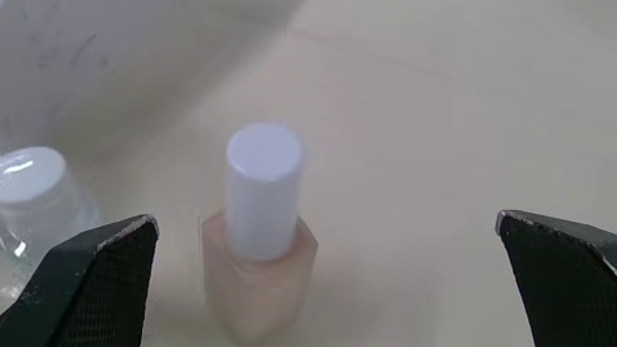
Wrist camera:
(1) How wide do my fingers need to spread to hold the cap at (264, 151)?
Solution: 2.1 cm
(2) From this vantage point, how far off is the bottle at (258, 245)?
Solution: 16.6 cm
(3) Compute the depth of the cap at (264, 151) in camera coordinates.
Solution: 14.9 cm
